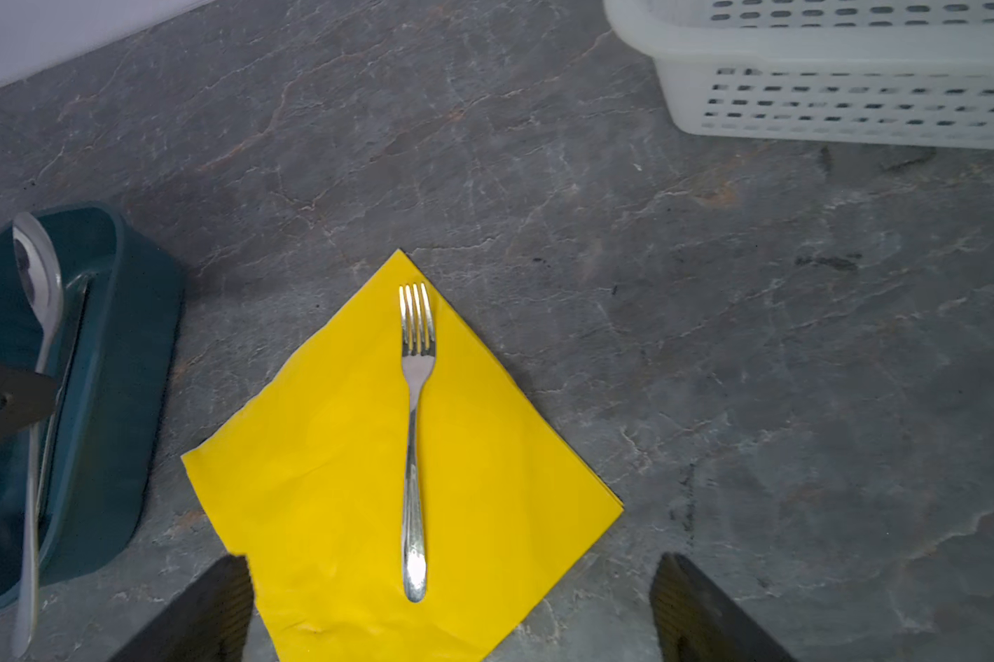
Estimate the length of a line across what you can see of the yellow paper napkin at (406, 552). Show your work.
Actual size ≈ 20.3 cm
Opposite edges: (256, 396), (496, 645)
Size in pixels = √((496 - 256)² + (645 - 396)²) = 346 px
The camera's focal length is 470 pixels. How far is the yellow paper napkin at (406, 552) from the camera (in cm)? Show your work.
Distance = focal length × actual size / size in pixels = 470 × 20.3 / 346 = 27.6 cm
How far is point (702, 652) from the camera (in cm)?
7.5
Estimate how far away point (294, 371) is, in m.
0.319
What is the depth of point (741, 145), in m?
0.270
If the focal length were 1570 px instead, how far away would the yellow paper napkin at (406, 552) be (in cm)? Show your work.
Distance = focal length × actual size / size in pixels = 1570 × 20.3 / 346 = 92.1 cm
